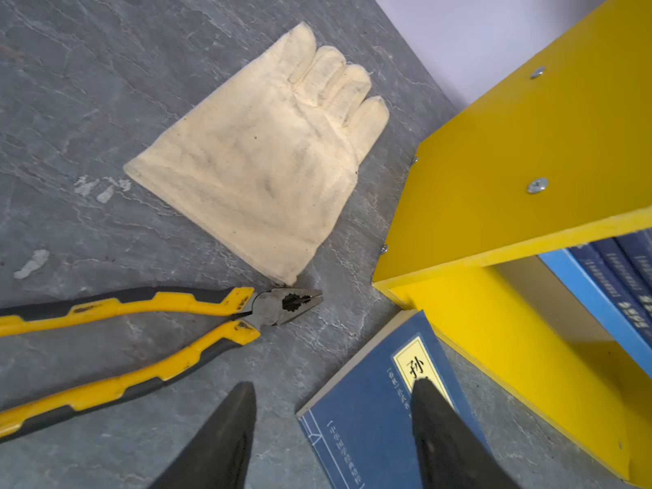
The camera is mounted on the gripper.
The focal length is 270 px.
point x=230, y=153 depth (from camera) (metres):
0.213
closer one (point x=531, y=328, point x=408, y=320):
point x=408, y=320
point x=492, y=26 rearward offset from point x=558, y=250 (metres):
0.232
